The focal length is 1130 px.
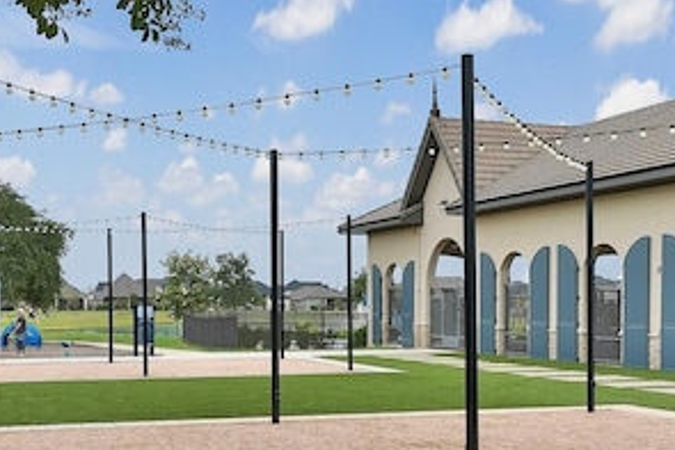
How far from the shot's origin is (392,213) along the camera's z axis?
43.2 metres

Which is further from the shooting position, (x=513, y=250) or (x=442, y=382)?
(x=513, y=250)

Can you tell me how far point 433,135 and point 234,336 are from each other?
1131cm

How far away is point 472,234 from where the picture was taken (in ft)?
31.0

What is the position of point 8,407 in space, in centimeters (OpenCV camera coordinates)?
(-517, 287, 1757)

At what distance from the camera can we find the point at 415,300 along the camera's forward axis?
134ft

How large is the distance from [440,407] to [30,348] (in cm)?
2639

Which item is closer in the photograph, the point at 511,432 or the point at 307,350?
the point at 511,432

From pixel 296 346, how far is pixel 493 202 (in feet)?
44.2

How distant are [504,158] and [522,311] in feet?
19.8

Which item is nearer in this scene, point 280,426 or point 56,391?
point 280,426

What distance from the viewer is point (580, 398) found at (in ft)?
63.1

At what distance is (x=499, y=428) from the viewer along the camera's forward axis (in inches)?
574

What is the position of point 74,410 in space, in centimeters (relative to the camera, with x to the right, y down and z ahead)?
(-403, 284, 1722)

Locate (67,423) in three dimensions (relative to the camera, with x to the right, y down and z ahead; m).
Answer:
(-3.67, 2.70, 15.27)

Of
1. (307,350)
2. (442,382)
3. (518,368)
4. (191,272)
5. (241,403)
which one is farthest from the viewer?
(191,272)

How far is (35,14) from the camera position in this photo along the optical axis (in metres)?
8.00

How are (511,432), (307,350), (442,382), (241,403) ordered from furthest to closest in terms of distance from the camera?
(307,350) → (442,382) → (241,403) → (511,432)

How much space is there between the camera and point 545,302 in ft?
104

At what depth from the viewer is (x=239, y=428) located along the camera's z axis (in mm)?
14666

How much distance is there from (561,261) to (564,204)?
156 cm

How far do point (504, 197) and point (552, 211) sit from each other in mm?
1718

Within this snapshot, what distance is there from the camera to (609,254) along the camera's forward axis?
31872 mm
